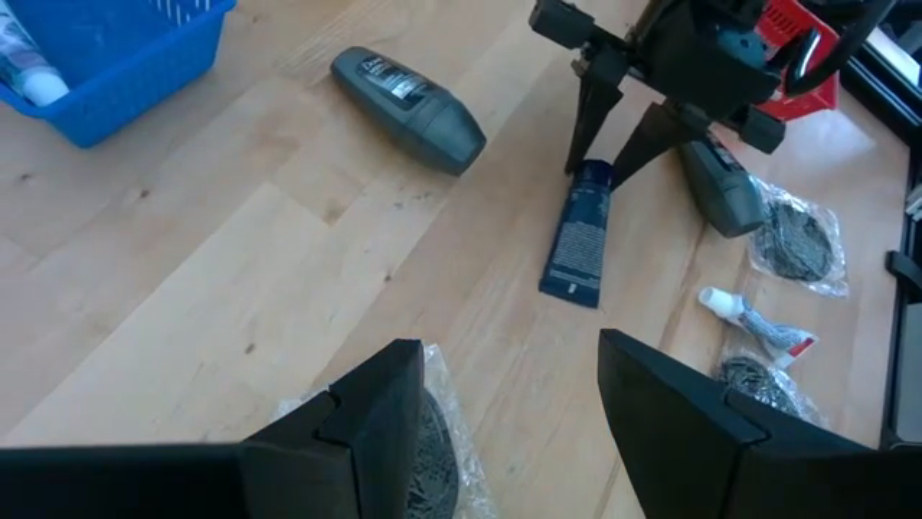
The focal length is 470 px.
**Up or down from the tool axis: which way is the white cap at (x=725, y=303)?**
down

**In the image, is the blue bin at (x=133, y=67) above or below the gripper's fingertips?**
above

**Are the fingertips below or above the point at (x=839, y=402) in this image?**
above

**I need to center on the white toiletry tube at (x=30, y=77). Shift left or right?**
left

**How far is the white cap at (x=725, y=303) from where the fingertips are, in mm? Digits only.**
312

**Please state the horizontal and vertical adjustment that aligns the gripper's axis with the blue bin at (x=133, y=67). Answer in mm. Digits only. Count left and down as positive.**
(+166, -68)

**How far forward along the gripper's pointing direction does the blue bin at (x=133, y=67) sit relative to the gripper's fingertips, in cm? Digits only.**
13.7

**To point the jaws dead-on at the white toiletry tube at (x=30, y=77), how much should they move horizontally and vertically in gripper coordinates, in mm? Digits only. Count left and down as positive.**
(+223, -64)

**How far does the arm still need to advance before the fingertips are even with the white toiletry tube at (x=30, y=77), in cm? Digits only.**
14.7

